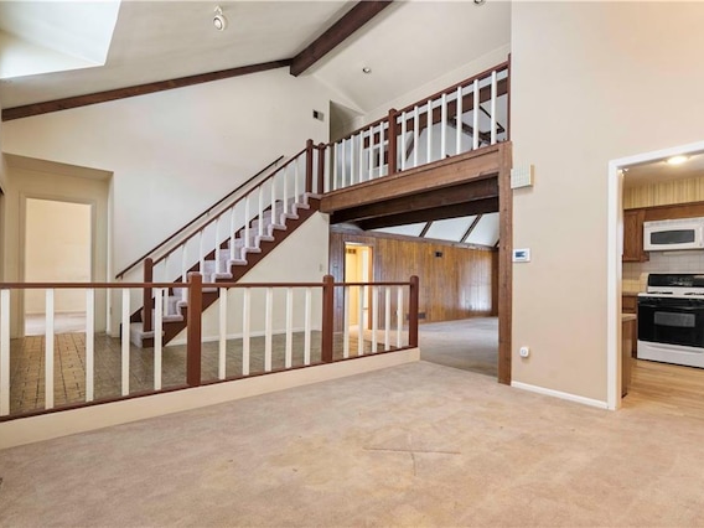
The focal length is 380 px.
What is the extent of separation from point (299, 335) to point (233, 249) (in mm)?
1727

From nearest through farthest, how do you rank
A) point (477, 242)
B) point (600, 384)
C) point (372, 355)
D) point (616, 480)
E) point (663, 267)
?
point (616, 480)
point (600, 384)
point (372, 355)
point (663, 267)
point (477, 242)

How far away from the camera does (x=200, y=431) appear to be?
103 inches

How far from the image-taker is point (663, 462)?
216cm

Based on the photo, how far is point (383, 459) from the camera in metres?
2.22

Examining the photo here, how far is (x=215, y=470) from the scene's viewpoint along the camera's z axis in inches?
82.3

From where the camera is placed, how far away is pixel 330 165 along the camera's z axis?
7890mm

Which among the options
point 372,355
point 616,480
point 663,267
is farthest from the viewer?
point 663,267

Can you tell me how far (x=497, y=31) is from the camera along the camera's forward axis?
595 centimetres

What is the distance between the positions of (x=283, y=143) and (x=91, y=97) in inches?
123

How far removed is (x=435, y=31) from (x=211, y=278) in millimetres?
5297

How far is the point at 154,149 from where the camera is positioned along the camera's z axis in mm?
6116

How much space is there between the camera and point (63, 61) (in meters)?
4.38

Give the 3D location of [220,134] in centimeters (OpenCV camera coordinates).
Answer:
(-231, -227, 676)

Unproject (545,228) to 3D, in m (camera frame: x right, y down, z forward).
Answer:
(1.81, -0.33, 3.50)

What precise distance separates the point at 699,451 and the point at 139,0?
18.6 feet

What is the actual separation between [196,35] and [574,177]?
4.71 metres

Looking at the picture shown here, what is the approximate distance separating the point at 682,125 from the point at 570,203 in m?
0.91

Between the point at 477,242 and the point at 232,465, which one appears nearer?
the point at 232,465

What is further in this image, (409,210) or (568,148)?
(409,210)

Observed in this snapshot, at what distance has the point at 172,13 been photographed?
4.13 m

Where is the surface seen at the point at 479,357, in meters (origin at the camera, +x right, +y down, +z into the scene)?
(1.75, 1.28, 5.18)

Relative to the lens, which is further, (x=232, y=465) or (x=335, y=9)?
(x=335, y=9)
